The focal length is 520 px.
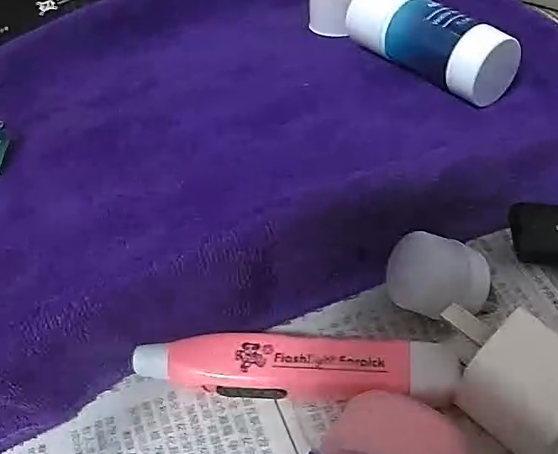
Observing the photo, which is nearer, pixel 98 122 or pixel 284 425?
pixel 284 425

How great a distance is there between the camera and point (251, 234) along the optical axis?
12.7 cm

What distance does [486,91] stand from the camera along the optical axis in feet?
0.67

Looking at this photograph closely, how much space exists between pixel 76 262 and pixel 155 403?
0.06m

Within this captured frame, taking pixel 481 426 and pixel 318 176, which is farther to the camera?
pixel 318 176

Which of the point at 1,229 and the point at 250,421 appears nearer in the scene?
the point at 250,421

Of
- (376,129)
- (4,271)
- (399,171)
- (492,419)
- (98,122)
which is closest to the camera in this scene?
(492,419)

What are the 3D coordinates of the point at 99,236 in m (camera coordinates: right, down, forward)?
(-0.064, 0.000, 0.178)

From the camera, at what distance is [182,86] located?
240 millimetres

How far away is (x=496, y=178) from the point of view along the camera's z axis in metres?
0.15

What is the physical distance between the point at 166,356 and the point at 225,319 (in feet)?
0.06

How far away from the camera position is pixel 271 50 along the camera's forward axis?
25.6cm

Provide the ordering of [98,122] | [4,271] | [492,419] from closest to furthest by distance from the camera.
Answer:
1. [492,419]
2. [4,271]
3. [98,122]

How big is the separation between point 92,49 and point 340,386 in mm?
231

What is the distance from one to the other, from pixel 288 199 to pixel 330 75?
12.3 cm

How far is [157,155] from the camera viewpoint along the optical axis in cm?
20.4

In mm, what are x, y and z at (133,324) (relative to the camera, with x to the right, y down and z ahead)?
(-38, 23, 128)

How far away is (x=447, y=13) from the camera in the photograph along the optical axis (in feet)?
0.67

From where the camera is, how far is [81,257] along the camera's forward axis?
6.80 inches

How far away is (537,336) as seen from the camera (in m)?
0.11

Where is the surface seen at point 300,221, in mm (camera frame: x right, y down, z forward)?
(5, -1, 130)

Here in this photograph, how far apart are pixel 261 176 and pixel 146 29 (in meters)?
0.14
